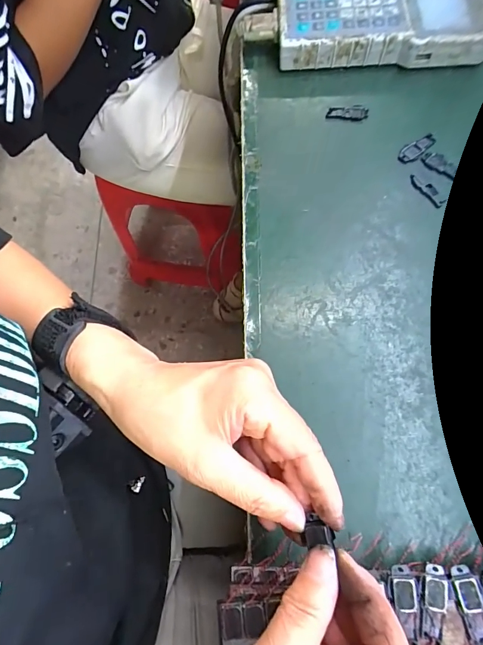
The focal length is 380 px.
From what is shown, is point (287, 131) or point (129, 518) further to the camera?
point (287, 131)

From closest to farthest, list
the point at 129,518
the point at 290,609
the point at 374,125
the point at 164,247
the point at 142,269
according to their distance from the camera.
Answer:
the point at 290,609, the point at 129,518, the point at 374,125, the point at 142,269, the point at 164,247

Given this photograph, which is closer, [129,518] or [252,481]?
[252,481]

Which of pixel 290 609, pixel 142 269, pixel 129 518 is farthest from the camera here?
pixel 142 269

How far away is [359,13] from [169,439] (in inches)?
17.21

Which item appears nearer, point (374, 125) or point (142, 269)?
point (374, 125)

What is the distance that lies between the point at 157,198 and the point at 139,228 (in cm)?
54.3

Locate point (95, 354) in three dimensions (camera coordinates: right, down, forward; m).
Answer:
(-0.088, 0.019, 0.227)

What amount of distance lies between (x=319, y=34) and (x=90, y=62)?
0.32 metres

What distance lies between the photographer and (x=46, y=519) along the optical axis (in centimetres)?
19.1

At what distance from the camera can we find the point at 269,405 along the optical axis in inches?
7.27

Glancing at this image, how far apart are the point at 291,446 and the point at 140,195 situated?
0.64 meters

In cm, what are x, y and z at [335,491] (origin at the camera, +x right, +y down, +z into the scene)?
(4.7, 8.3, 18.7)

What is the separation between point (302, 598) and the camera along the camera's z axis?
0.563 feet

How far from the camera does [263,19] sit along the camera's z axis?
1.262 ft

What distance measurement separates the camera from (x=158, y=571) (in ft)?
1.05

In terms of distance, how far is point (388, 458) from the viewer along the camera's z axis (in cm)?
26.6

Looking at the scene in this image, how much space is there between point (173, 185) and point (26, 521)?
0.58 m

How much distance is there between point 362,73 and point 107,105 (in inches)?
14.46

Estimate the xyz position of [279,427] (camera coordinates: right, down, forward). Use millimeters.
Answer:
(19, 51, 184)

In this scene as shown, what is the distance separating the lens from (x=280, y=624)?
0.17 m

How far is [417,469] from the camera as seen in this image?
10.36 inches

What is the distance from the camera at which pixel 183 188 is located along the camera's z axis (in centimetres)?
65.6
